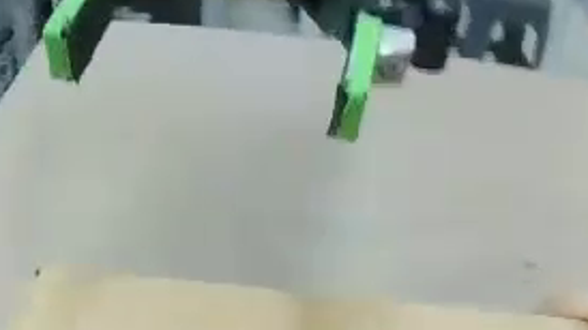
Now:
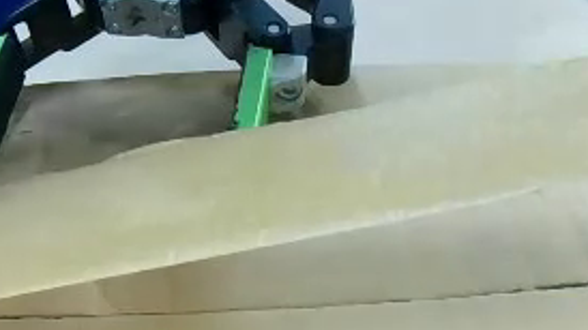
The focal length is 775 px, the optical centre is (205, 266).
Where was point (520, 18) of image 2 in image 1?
out of view
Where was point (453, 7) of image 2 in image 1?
[552, 173]
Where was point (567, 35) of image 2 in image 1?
out of view
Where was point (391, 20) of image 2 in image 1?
[497, 181]
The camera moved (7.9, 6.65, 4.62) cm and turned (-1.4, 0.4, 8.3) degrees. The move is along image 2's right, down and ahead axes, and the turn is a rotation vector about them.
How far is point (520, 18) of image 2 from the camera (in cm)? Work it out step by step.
In image 1: out of view, so can't triangulate
Estimated depth: about 53.6 cm
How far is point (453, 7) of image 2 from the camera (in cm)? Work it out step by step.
In image 1: (552, 173)
Lens distortion: too large to triangulate
Estimated depth: about 55.1 cm
